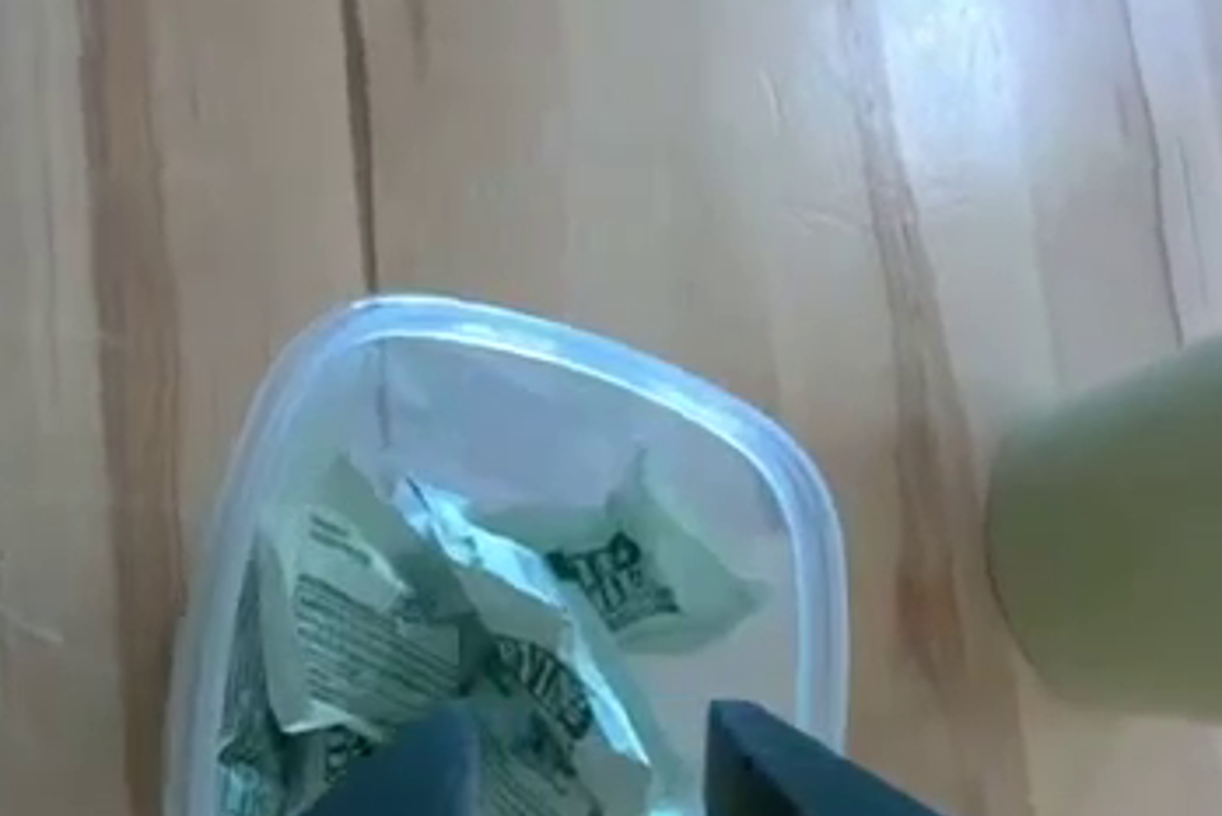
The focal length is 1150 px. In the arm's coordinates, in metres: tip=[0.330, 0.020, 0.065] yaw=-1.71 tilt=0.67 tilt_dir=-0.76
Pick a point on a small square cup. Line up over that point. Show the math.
Small square cup: pixel (505, 681)
Going straight down, the gripper lands at: (364, 764)
Error right in the picture ≈ 0.004 m
Error up in the picture ≈ 0.011 m
Picture right, in the arm's axes = (cos(yaw), sin(yaw)) = (cos(-1.71), sin(-1.71)) = (-0.139, -0.990)
Picture up, in the arm's axes = (-sin(yaw), cos(yaw)) = (0.990, -0.139)
Move = error right × picture right + error up × picture up = 0.004 × (-0.139, -0.990) + 0.011 × (0.990, -0.139) = (0.010, -0.005) m
Target = tip + move = (0.330, 0.020) + (0.010, -0.005) = (0.340, 0.015) m
Length of the move = √(0.010² + (-0.005)²) = 0.011 m
Already lined up (within 0.02 m)? 0.011 < 0.02, so yes
